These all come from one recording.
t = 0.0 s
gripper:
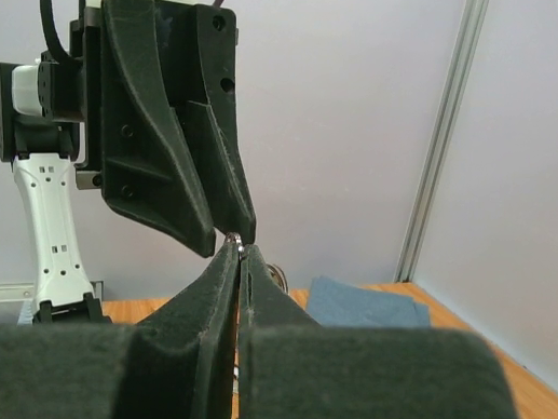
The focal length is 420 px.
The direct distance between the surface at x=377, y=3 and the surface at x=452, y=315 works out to 26.3 inches.
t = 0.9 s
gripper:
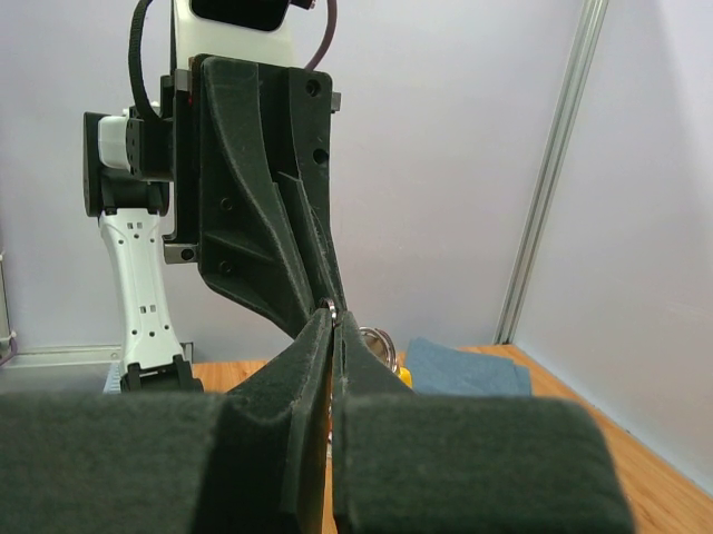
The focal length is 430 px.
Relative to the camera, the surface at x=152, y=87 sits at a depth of 26.0 inches.
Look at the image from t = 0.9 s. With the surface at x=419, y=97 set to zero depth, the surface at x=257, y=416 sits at -30.1 inches.
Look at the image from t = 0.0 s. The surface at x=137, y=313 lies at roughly 29.3 inches from the camera.
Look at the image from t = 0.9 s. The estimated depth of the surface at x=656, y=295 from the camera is 28.9 inches.
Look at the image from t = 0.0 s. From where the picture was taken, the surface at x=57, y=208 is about 19.8 inches away.
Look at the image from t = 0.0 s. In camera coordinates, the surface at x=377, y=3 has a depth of 32.5 inches.
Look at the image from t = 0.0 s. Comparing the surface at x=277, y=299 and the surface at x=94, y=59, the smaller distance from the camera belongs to the surface at x=277, y=299.
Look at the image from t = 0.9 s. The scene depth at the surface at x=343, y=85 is 29.7 inches.
